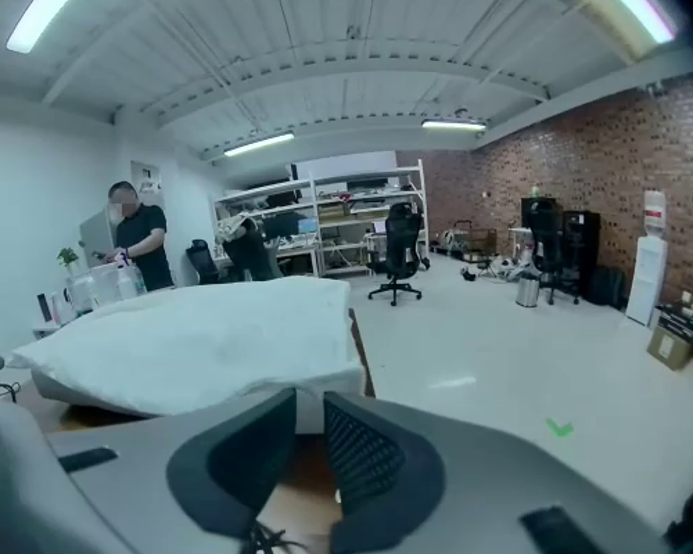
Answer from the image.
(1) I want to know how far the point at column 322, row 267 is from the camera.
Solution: ~337.1 centimetres
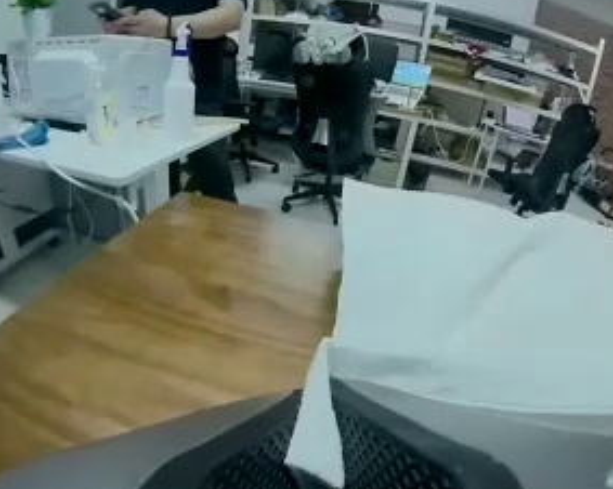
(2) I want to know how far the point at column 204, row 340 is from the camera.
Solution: ~29.9 centimetres
